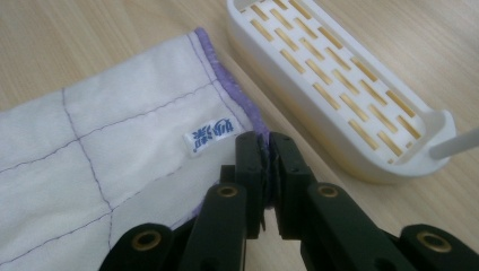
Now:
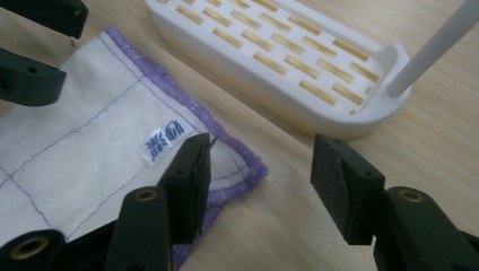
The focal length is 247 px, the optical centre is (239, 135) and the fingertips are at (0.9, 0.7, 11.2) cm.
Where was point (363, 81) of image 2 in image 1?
[405, 136]
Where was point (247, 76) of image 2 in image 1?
[305, 102]
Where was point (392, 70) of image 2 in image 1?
[438, 135]
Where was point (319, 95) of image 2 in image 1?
[364, 137]
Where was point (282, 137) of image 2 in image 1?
[320, 165]
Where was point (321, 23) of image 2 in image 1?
[379, 71]
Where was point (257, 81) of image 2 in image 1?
[312, 110]
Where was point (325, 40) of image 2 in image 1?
[380, 88]
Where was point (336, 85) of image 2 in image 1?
[380, 132]
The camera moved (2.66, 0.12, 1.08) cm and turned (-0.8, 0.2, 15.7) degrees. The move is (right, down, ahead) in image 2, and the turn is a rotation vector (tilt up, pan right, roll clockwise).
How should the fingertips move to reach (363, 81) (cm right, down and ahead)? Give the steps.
Same point in image 1: (405, 136)
Lens distortion: small
Corrected for the turn = (405, 136) rotated by (0.8, -0.2, -15.7) degrees = (398, 88)
Disparity in x = 398 - 363 = 35 px
Pixels from centre = 398 - 239 = 159 px
Depth = (focal length * move right - pixels from centre * move ahead) / disparity = (247 * 2.66 - 159 * 1.08) / 35 = (657.02 - 171.72) / 35 = 485.3 / 35 = 13.9 cm
Right of the camera = (x - centre x) * depth / focal length = (363 - 239) * 13.9 / 247 = 7.0 cm
Down from the camera = (y - centre y) * depth / focal length = (81 - 135) * 13.9 / 247 = -3.0 cm
Offset = (right, down, depth) - fingertips = (7.0, -3.0, 13.9) - (0.9, 0.7, 11.2) = (6.1, -3.7, 2.7) cm
Between the fingers? no
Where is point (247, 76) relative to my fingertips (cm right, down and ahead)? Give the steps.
Same point in image 1: (305, 102)
Lens distortion: small
Corrected for the turn = (305, 102) rotated by (0.8, -0.2, -15.7) degrees = (292, 82)
Disparity in x = 292 - 247 = 45 px
Pixels from centre = 292 - 239 = 53 px
Depth = (focal length * move right - pixels from centre * move ahead) / disparity = (247 * 2.66 - 53 * 1.08) / 45 = (657.02 - 57.24) / 45 = 599.78 / 45 = 13.3 cm
Right of the camera = (x - centre x) * depth / focal length = (247 - 239) * 13.3 / 247 = 0.4 cm
Down from the camera = (y - centre y) * depth / focal length = (76 - 135) * 13.3 / 247 = -3.2 cm
Offset = (right, down, depth) - fingertips = (0.4, -3.2, 13.3) - (0.9, 0.7, 11.2) = (-0.5, -3.9, 2.1) cm
Between the fingers? no
